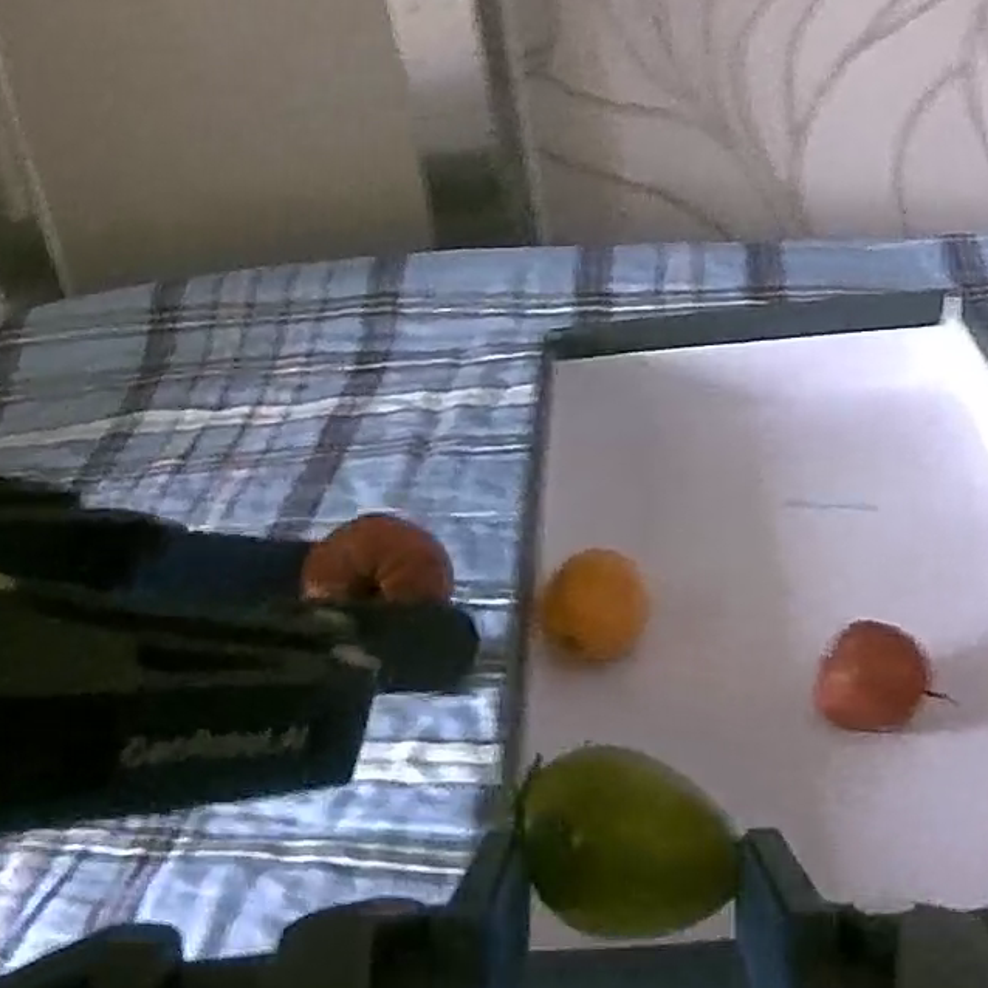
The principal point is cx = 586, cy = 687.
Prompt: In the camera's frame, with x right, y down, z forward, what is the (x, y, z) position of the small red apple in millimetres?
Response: (67, 26, 300)

